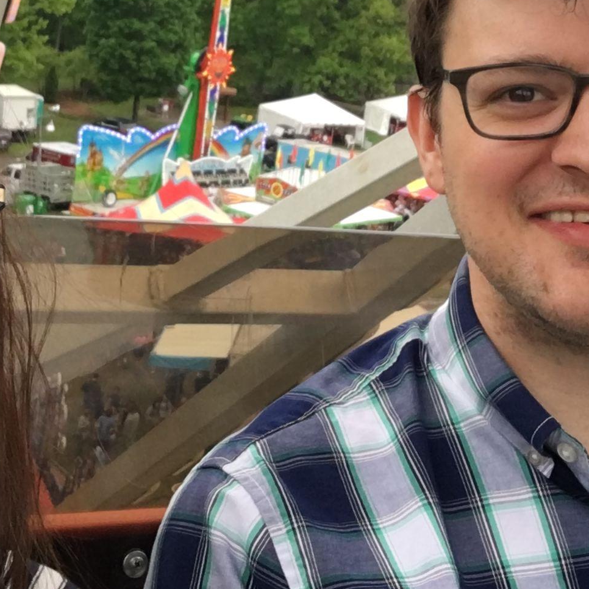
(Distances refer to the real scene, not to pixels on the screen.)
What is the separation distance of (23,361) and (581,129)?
0.68m

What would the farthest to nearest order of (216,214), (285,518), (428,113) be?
(216,214), (428,113), (285,518)

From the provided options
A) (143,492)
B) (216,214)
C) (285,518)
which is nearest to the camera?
(285,518)

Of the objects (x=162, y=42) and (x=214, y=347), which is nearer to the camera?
(x=214, y=347)

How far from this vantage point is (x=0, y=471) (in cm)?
143

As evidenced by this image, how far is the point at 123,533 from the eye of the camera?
186cm

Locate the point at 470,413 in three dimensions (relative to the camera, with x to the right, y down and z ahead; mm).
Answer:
(203, 136, 1593)

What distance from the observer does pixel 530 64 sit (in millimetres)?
1570

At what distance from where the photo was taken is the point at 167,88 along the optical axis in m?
33.3

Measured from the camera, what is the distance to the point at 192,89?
2333 centimetres

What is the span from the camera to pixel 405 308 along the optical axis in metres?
2.44

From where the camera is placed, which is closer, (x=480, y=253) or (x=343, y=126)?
(x=480, y=253)

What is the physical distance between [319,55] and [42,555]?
31192mm

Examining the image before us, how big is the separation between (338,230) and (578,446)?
956 mm

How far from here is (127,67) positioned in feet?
106

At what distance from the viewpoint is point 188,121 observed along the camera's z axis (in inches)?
946

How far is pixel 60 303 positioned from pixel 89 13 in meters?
31.3

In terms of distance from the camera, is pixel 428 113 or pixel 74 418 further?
pixel 74 418

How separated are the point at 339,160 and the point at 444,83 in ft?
86.4

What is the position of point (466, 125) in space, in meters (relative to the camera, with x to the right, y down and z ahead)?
(0.21, -0.20, 1.62)

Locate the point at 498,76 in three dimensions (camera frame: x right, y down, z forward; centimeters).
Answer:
(24, -26, 159)

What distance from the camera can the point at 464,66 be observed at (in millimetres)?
1638

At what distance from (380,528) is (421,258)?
1.04m
